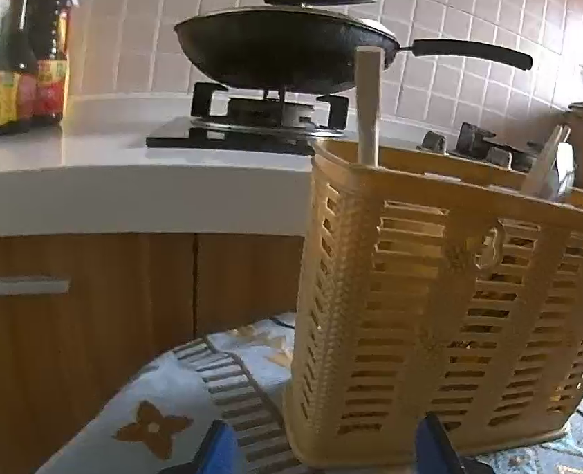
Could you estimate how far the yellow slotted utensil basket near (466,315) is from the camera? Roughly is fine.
159 mm.

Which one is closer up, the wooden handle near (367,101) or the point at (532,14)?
The wooden handle near (367,101).

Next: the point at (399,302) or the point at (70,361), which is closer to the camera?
The point at (399,302).

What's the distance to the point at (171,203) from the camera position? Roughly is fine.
290 mm.

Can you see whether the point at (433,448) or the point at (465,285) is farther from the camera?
The point at (465,285).

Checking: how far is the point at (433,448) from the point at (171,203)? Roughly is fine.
243 mm.

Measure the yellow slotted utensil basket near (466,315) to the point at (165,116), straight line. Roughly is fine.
725 mm.

